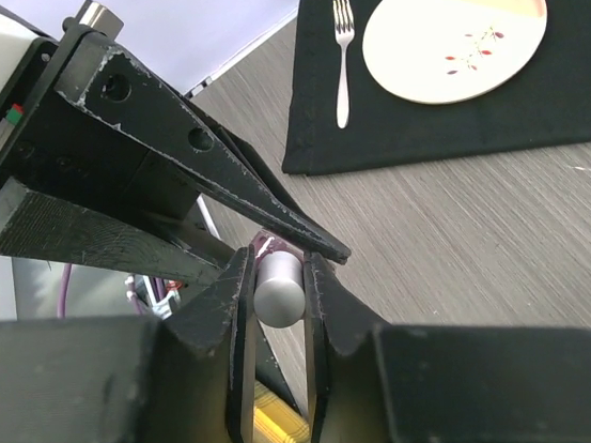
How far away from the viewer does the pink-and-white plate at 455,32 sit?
Around 0.500 m
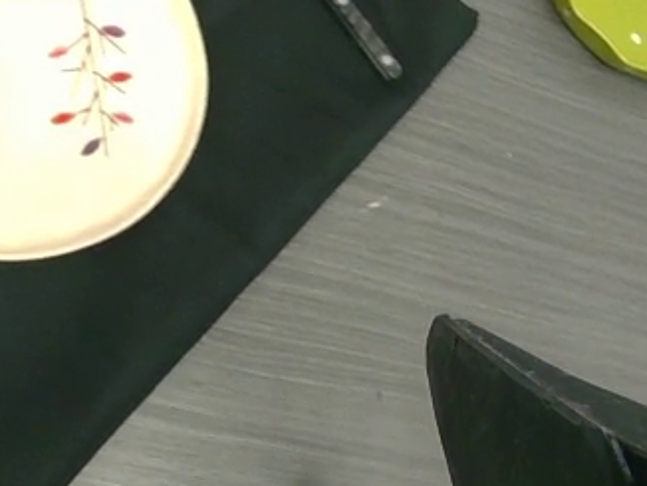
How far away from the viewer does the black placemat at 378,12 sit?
Around 0.487 m
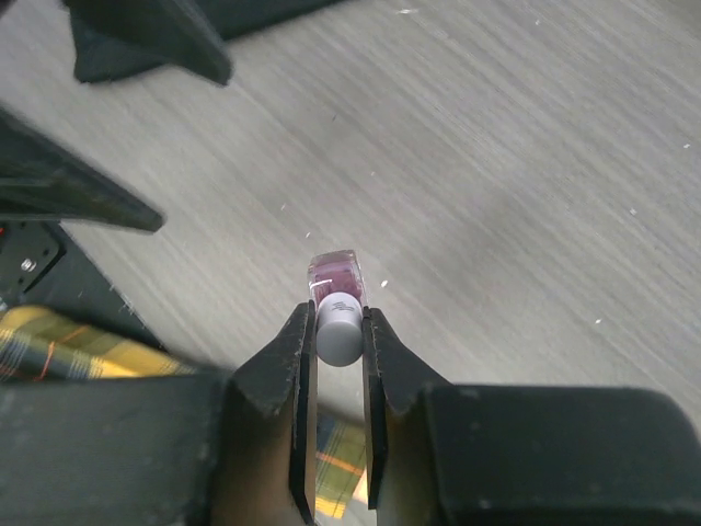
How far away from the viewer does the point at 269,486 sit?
Around 0.061 m
